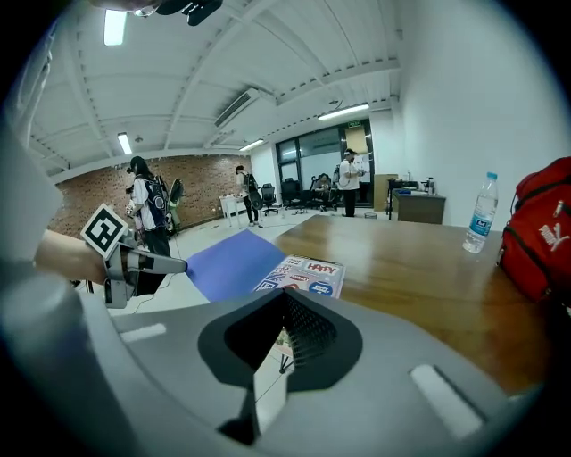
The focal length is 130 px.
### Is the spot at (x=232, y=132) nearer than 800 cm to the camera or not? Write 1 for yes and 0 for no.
1

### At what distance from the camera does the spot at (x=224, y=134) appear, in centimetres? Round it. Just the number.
336

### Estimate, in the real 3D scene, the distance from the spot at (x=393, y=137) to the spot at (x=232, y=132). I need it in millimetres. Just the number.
4260

